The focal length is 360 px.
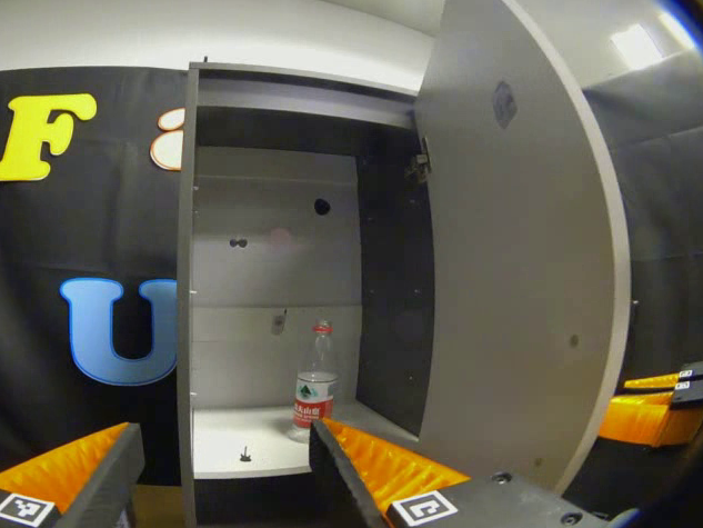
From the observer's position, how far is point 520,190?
374 mm

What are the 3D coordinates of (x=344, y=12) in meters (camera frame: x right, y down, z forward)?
(0.101, -1.255, 1.236)

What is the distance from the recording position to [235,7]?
0.998 metres

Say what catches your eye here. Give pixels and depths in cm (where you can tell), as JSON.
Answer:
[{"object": "cabinet shelf", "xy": [238, 447], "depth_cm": 44.3}, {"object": "cabinet door", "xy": [516, 242], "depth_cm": 38.1}, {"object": "water bottle", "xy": [314, 381]}]

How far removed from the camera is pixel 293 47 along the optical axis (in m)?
1.072

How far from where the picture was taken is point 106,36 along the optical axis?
74.2 cm

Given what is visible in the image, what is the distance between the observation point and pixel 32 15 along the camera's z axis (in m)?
0.572

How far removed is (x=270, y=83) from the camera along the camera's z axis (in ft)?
1.499

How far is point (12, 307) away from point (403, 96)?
960mm

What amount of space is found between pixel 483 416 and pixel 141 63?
1.280 m

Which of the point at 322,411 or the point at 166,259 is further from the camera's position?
the point at 166,259

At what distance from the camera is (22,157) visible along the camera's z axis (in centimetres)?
55.9

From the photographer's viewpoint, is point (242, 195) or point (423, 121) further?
point (242, 195)

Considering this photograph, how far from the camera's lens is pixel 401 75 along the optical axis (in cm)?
128.4

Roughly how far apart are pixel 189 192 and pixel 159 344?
1.680 ft

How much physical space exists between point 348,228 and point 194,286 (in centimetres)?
34.0

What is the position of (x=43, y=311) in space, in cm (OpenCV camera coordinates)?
(-66.7, 13.1, 56.1)

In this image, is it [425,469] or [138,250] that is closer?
[425,469]
